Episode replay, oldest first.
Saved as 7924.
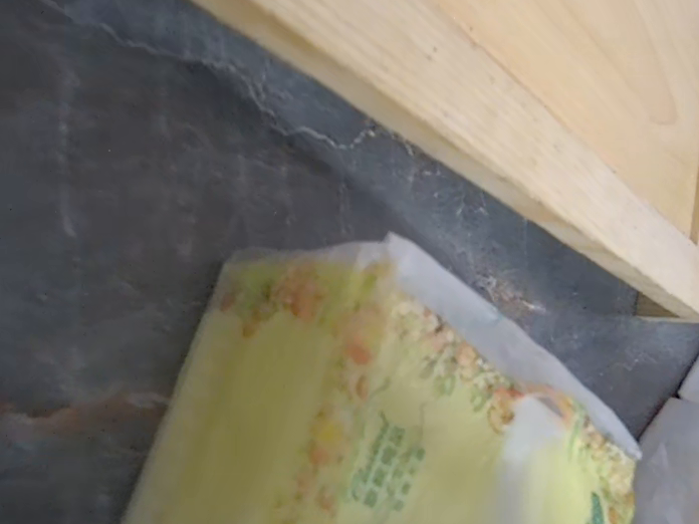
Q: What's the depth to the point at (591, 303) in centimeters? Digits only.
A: 22.7
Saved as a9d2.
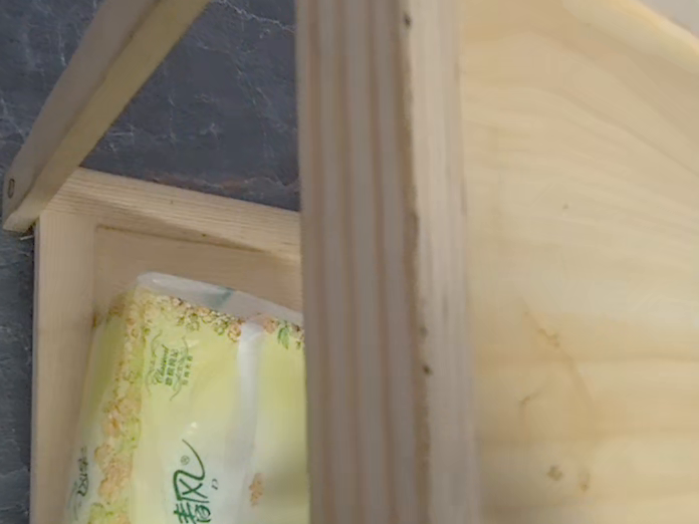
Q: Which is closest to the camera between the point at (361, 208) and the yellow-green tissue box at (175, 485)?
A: point at (361, 208)
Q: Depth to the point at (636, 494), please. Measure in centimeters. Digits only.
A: 11.8
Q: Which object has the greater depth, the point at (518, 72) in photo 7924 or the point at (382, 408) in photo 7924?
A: point at (518, 72) in photo 7924
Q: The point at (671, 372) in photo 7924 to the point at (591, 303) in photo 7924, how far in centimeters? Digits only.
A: 8.5
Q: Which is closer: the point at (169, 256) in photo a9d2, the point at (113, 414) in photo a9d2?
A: point at (113, 414) in photo a9d2
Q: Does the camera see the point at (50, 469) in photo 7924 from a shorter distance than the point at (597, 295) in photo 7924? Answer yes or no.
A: Yes
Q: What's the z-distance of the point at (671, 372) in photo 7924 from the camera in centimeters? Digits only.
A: 28.3
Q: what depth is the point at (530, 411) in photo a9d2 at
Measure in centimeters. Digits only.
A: 10.5
